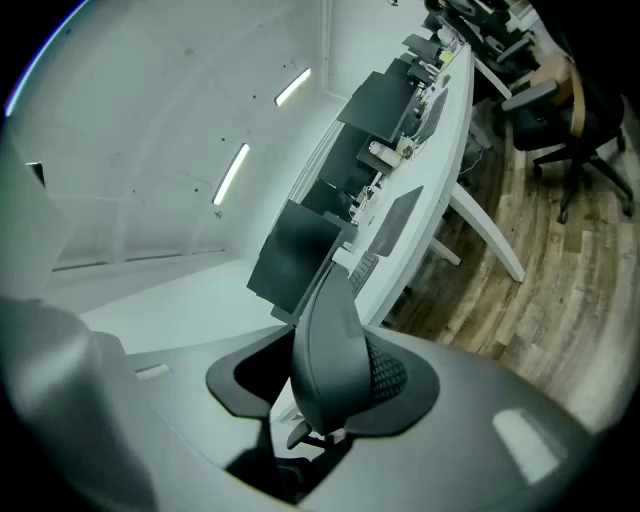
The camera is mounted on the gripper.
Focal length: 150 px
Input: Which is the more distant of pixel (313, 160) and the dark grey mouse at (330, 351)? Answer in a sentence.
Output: My answer is pixel (313, 160).
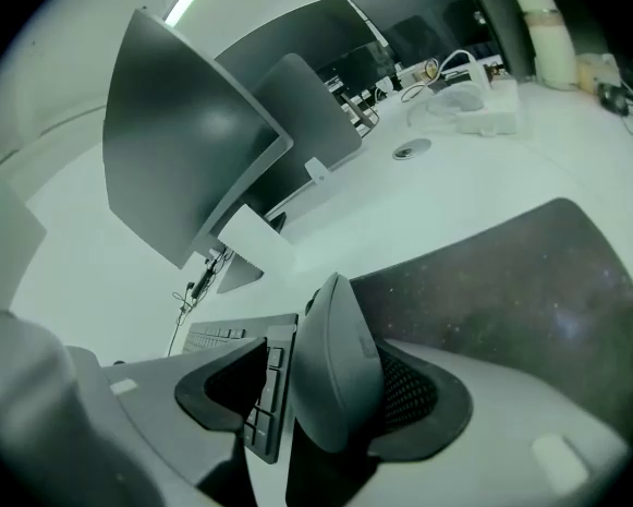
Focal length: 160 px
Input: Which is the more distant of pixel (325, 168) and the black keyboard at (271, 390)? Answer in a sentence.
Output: My answer is pixel (325, 168).
